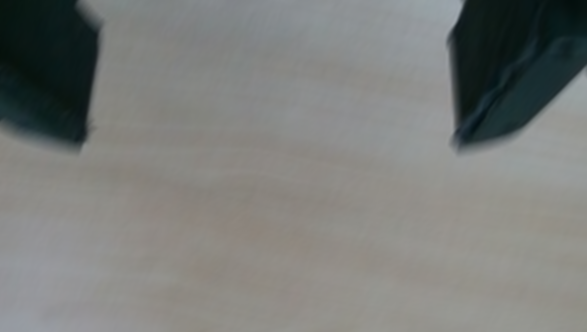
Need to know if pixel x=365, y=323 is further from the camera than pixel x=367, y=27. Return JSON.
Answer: {"result": true}
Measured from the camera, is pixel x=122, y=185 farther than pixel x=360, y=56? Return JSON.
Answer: {"result": true}
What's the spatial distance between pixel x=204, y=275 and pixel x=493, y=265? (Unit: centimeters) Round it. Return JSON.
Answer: {"result_cm": 12}
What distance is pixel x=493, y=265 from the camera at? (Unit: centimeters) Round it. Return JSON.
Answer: {"result_cm": 21}
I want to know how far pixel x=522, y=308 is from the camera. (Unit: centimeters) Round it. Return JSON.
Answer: {"result_cm": 23}
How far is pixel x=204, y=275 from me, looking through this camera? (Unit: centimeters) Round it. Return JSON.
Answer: {"result_cm": 22}
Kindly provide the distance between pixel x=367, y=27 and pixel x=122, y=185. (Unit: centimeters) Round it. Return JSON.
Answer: {"result_cm": 10}
